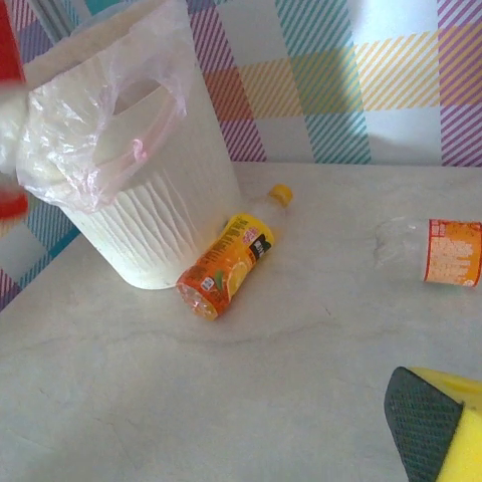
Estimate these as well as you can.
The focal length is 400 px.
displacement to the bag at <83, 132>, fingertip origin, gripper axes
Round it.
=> 9 centimetres left / 0 centimetres up / 30 centimetres forward
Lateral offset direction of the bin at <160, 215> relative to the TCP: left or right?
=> left
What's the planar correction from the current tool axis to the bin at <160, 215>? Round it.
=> 3 centimetres left / 10 centimetres down
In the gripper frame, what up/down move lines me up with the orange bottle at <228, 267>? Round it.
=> 15 centimetres down
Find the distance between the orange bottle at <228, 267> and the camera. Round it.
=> roughly 45 centimetres
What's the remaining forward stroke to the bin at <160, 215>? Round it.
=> roughly 36 centimetres
